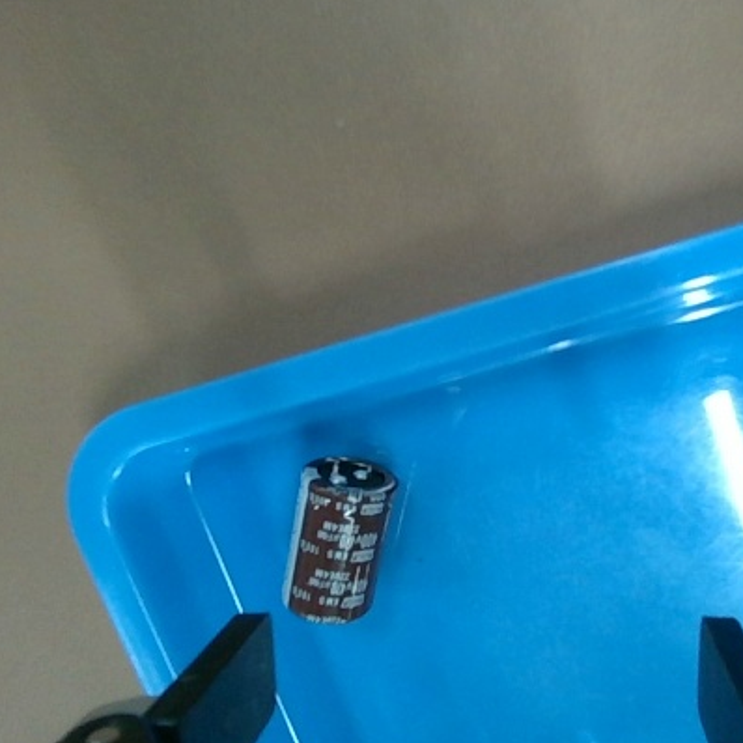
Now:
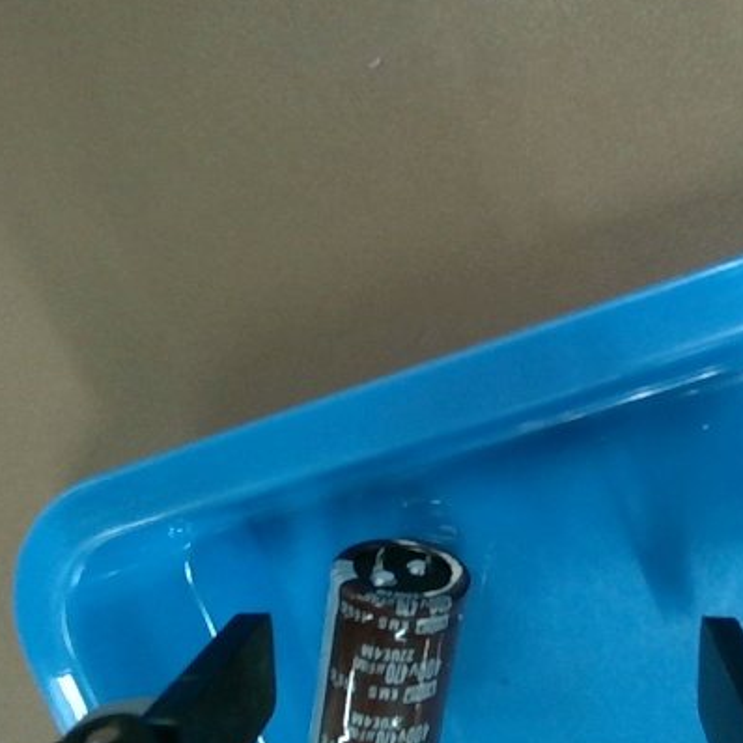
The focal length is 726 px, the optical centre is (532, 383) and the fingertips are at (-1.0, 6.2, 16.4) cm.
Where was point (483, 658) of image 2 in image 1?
[406, 541]
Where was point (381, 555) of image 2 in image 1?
[337, 465]
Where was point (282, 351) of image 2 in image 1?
[264, 322]
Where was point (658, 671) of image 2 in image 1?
[527, 551]
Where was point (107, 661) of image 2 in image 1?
[135, 541]
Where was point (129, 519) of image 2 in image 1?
[155, 439]
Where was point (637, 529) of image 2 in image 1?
[514, 452]
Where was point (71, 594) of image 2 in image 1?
[110, 491]
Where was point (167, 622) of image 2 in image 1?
[174, 515]
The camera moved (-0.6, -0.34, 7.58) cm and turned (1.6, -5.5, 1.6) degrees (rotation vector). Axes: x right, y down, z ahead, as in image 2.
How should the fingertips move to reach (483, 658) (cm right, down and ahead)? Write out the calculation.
In image 1: (406, 541)
Lens distortion: small
Without the rotation = (406, 541) rotated by (-1.6, 5.5, -1.6) degrees = (481, 563)
Parallax in y = 563 - 658 = -95 px
Pixels from centre = 563 - 383 = 180 px
Depth = (focal length * move down - pixels from centre * move ahead) / parallax = (726 * (-0.34) - 180 * 7.58) / (-95) = (-246.84 - 1364.4) / (-95) = -1611.24 / (-95) = 17.0 cm
Right of the camera = (x - centre x) * depth / focal length = (483 - 532) * 17.0 / 726 = -1.1 cm
Down from the camera = (y - centre y) * depth / focal length = (658 - 383) * 17.0 / 726 = 6.4 cm
From the fingertips = (right, down, depth) - fingertips = (-1.1, 6.4, 17.0) - (-1.0, 6.2, 16.4) = (-0.1, 0.2, 0.6) cm
Would closing now pinch that exact spot? yes
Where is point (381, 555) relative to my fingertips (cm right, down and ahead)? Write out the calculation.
In image 1: (337, 465)
Lens distortion: small
Without the rotation = (337, 465) rotated by (-1.6, 5.5, -1.6) degrees = (412, 488)
Parallax in y = 488 - 555 = -67 px
Pixels from centre = 488 - 383 = 105 px
Depth = (focal length * move down - pixels from centre * move ahead) / parallax = (726 * (-0.34) - 105 * 7.58) / (-67) = (-246.84 - 795.9) / (-67) = -1042.74 / (-67) = 15.6 cm
Right of the camera = (x - centre x) * depth / focal length = (381 - 532) * 15.6 / 726 = -3.2 cm
Down from the camera = (y - centre y) * depth / focal length = (555 - 383) * 15.6 / 726 = 3.7 cm
From the fingertips = (right, down, depth) - fingertips = (-3.2, 3.7, 15.6) - (-1.0, 6.2, 16.4) = (-2.2, -2.5, -0.8) cm
Would closing now pinch that exact spot? no
